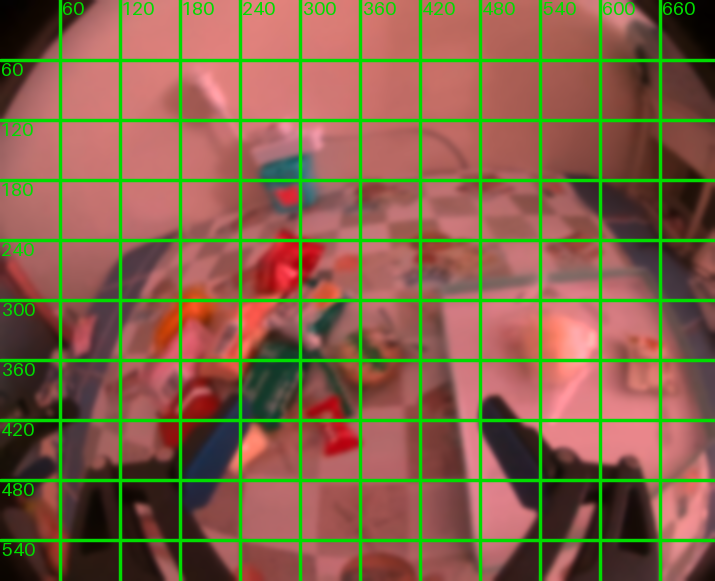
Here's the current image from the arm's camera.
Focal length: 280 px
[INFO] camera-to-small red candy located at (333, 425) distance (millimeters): 191
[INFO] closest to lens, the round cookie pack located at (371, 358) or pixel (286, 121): round cookie pack located at (371, 358)
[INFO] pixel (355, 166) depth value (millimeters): 430
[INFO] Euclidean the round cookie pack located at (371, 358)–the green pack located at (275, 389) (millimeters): 81
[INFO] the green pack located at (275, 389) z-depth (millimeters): 206
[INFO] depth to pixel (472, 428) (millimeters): 181
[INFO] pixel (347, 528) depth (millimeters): 152
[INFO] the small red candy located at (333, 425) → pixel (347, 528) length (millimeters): 81
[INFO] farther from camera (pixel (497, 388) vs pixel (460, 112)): pixel (460, 112)
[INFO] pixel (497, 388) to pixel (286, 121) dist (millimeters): 440
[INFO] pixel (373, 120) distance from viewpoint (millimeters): 363
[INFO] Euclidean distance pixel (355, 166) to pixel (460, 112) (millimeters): 211
